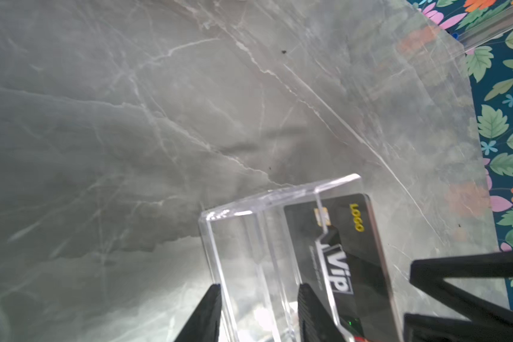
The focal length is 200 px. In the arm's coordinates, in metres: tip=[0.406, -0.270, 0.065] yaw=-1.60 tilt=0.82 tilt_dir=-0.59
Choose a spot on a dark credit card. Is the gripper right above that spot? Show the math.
Dark credit card: at (349, 244)
Spot straight below the gripper: (222, 274)
Offset right in the image ~ 0.057 m
Offset up in the image ~ 0.020 m
Image right, in the arm's axes = (cos(yaw), sin(yaw)) = (cos(-1.60), sin(-1.60)) = (-0.029, -1.000)
Image up, in the arm's axes = (-sin(yaw), cos(yaw)) = (1.000, -0.029)
Move = offset right * image right + offset up * image up = 0.057 * (-0.029, -1.000) + 0.020 * (1.000, -0.029) = (0.018, -0.058) m
Goal = tip + move = (0.406, -0.270) + (0.018, -0.058) = (0.424, -0.328) m
Length of the move = sqrt(0.018**2 + (-0.058)**2) = 0.061 m
Lined up (within 0.02 m)? 0.061 >= 0.02, so no
